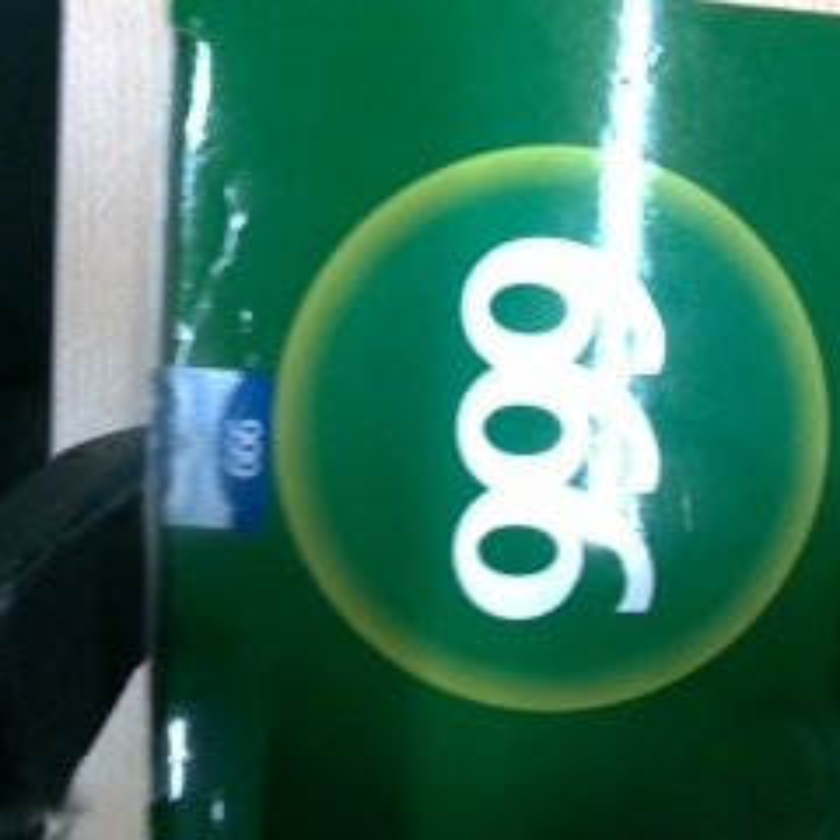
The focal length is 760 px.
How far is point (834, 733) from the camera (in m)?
0.080
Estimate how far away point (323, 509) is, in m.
0.074
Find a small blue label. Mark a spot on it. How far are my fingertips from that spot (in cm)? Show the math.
Where the fingertips would meet: pixel (492, 463), depth ≈ 11.2 cm
Small blue label: pixel (215, 407), depth ≈ 7.3 cm
Forward = object depth - fingertip depth = 7.3 - 11.2 = -3.9 cm
Right of the fingertips ≈ -3.0 cm
Down from the fingertips ≈ -0.8 cm
Total distance = √(forward² + right² + down²) = √((-3.9)² + (-3.0)² + (-0.8)²) = 5.0 cm
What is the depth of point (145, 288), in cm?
14.3
